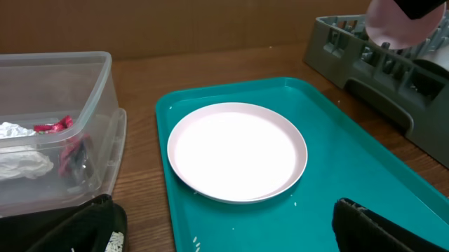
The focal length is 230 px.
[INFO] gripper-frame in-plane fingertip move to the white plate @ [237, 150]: 18 mm to the right, 99 mm down.
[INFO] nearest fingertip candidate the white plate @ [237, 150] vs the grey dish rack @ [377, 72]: The white plate.
